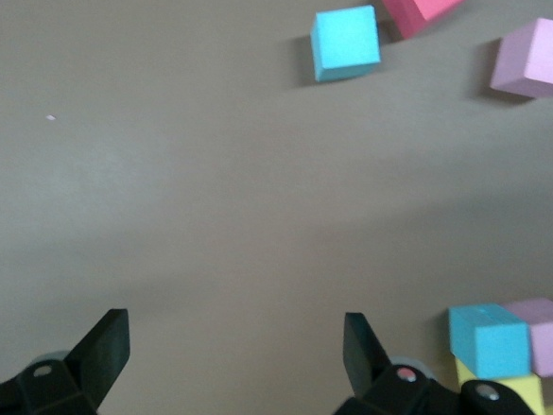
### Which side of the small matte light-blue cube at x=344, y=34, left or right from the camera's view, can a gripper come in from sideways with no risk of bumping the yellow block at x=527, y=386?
Left.

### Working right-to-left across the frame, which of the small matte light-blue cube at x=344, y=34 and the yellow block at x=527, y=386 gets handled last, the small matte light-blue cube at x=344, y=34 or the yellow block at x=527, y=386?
The small matte light-blue cube.

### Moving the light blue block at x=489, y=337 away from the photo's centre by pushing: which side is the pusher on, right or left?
Left.

